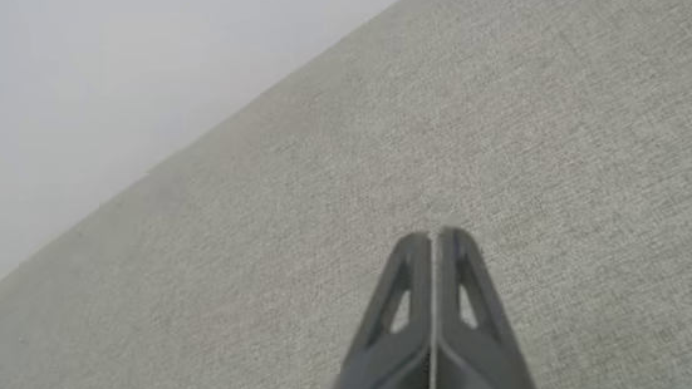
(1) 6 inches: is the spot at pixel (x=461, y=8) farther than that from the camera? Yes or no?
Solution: Yes
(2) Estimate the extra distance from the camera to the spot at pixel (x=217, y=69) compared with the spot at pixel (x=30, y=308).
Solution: 8.2 inches
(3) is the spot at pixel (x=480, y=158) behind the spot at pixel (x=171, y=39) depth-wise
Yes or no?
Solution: No
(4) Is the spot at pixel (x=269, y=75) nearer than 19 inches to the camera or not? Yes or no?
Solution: No
